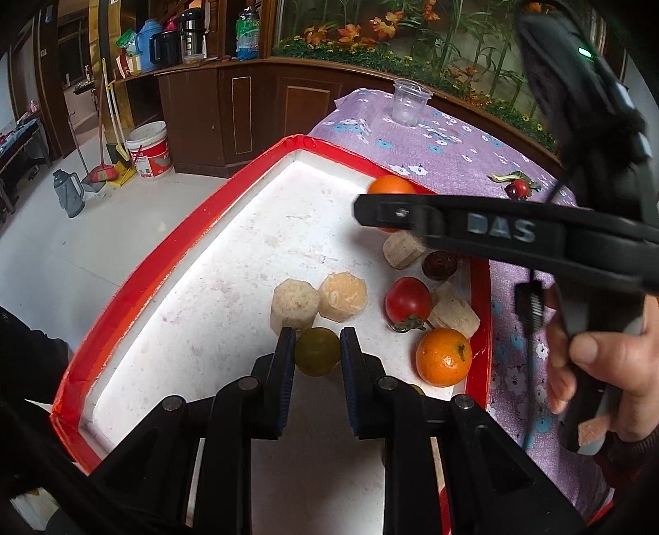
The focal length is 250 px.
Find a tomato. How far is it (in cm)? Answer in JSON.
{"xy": [407, 301], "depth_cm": 13.8}
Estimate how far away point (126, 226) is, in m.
1.14
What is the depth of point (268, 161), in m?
0.20
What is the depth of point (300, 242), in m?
0.18
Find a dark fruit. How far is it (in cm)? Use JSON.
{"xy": [440, 266], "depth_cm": 17.6}
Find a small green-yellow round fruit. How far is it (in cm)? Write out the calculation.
Position in the image: (317, 354)
Endpoints: (317, 326), (317, 377)
Span in the image = 377 - 326 = 51 px
Real span: about 2.5 cm
Depth = focal length * real span / span in the image = 250 * 2.5 / 51 = 12.3 cm
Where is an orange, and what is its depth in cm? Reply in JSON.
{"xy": [389, 184], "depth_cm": 13.8}
